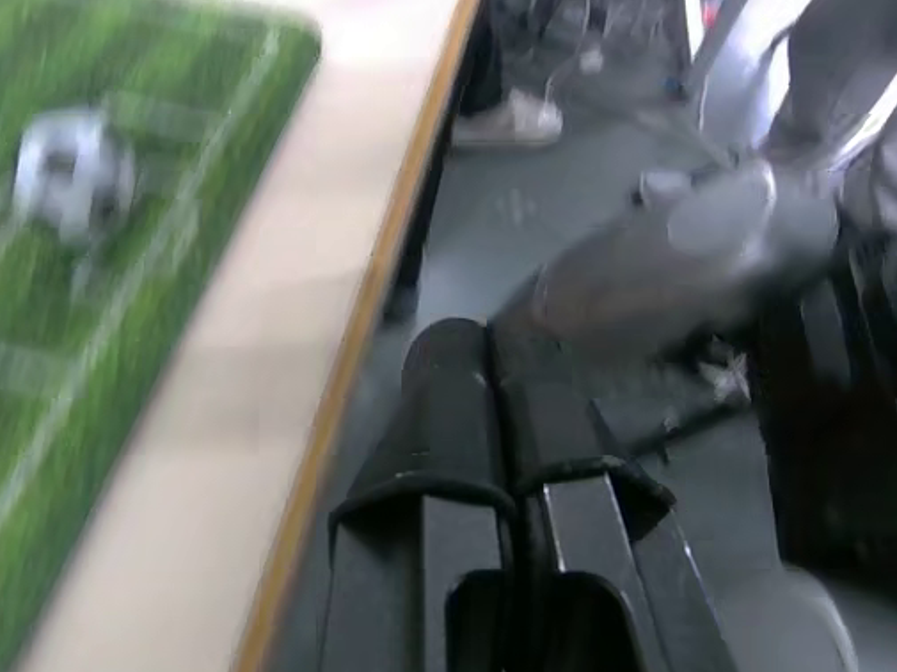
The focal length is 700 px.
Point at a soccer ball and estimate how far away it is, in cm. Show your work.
Location: (71, 189)
Edges: (15, 177), (134, 177)
Span in pixels = 134 − 15 = 119 px
Real span ≈ 2.5 cm
Distance from the camera = focal length × real span ÷ span in pixels = 700 × 2.5 ÷ 119 = 14.7 cm
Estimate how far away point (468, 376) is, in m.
0.08
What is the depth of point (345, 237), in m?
0.16
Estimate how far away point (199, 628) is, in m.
0.10
